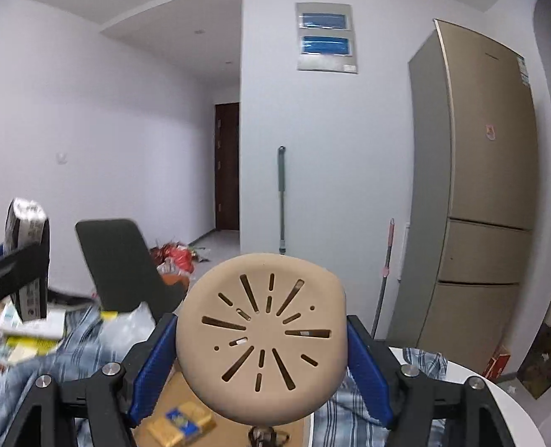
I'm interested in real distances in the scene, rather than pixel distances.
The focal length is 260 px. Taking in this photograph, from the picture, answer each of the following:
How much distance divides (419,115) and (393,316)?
3.720 feet

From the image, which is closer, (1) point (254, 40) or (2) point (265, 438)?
(2) point (265, 438)

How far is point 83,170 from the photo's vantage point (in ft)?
5.035

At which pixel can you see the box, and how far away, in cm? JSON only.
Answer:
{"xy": [217, 443], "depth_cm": 24.1}

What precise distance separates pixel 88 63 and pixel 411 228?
2.543 meters

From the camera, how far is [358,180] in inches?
51.10

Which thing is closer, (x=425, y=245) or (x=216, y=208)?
(x=425, y=245)

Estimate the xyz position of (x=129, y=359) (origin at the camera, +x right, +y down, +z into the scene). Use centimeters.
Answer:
(-5.1, 4.7, 7.1)

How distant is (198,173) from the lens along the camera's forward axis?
3.646 metres

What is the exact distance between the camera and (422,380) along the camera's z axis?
63 mm

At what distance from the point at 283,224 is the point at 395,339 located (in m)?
0.924

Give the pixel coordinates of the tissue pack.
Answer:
(31, 299)

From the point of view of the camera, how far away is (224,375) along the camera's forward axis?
0.287 ft

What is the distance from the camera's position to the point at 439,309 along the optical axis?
33.66 inches

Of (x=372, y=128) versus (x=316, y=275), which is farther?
(x=372, y=128)

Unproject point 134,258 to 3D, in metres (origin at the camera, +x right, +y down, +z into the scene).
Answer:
(-0.571, 0.133, 0.922)

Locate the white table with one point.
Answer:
(518, 430)

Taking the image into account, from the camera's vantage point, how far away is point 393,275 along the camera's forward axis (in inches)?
53.27

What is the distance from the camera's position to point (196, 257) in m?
2.933

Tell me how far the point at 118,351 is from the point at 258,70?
1.432 m
